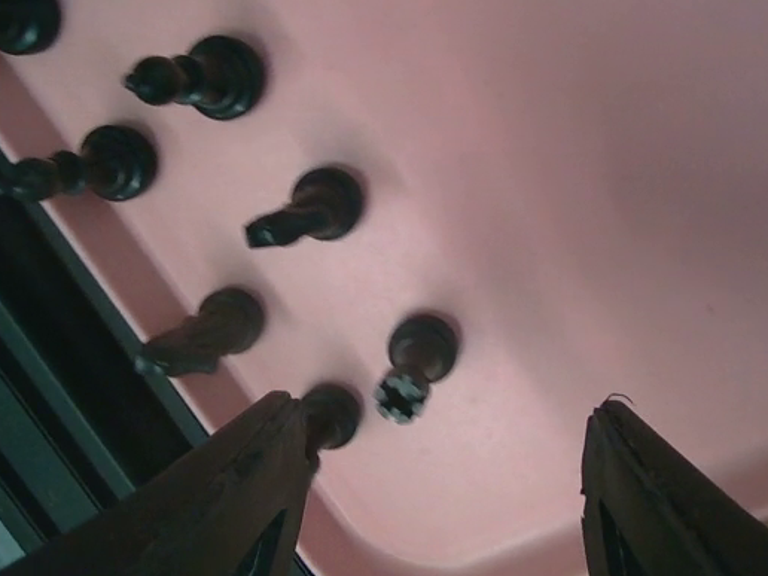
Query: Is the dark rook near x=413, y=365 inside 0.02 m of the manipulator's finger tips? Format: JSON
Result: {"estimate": false}
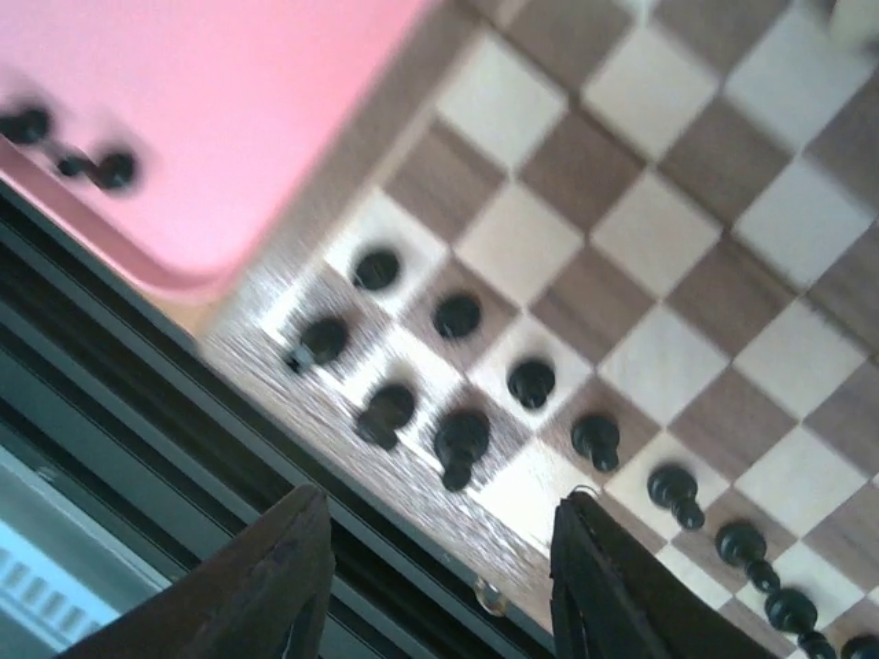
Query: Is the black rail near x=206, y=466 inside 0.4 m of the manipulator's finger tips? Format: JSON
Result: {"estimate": true}
